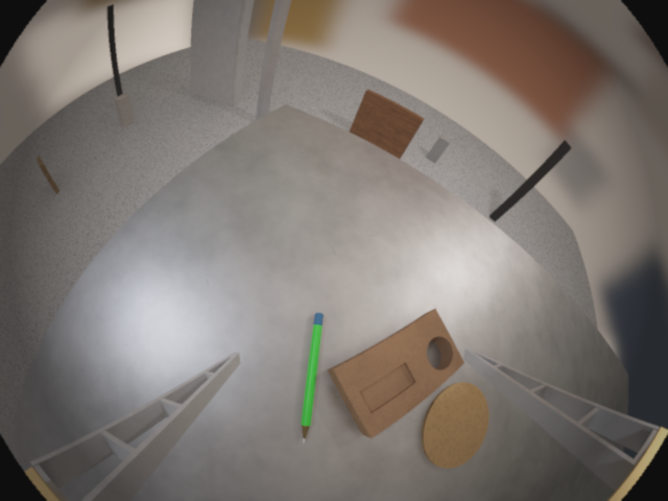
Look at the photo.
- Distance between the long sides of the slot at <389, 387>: 23 millimetres
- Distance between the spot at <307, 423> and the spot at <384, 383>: 74 millimetres
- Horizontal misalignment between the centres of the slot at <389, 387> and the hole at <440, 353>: 67 millimetres
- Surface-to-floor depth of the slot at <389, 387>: 4 millimetres
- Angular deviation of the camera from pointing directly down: 34°
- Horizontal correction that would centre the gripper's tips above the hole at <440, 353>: 127 millimetres
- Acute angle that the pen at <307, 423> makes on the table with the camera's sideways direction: 84°
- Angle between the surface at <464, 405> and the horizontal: 0°
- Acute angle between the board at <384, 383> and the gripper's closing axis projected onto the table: 28°
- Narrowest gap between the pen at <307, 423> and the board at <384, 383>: 10 millimetres
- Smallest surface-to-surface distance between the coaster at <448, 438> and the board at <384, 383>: 15 millimetres
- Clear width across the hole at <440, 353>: 35 millimetres
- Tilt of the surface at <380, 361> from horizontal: 0°
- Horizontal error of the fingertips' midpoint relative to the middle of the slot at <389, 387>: 68 millimetres
